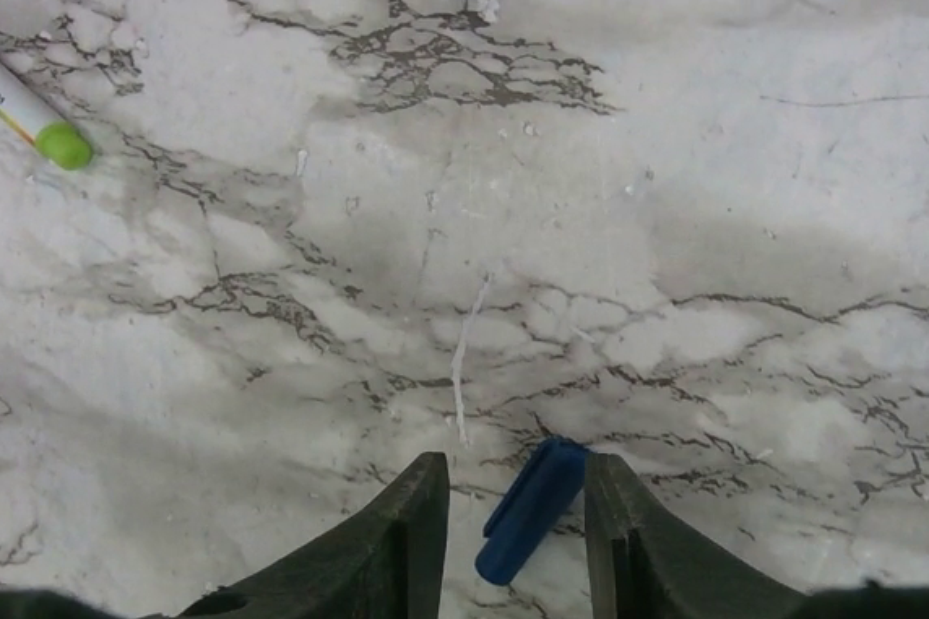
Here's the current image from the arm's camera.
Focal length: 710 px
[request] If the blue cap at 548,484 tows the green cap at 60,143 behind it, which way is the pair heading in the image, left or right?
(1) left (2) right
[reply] 2
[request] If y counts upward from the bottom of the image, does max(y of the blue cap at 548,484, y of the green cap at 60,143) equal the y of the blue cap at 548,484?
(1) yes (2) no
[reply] 2
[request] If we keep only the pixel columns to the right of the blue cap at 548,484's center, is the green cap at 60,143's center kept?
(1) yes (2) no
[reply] 2
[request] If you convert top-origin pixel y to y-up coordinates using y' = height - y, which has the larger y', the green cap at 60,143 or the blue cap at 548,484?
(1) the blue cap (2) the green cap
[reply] 2
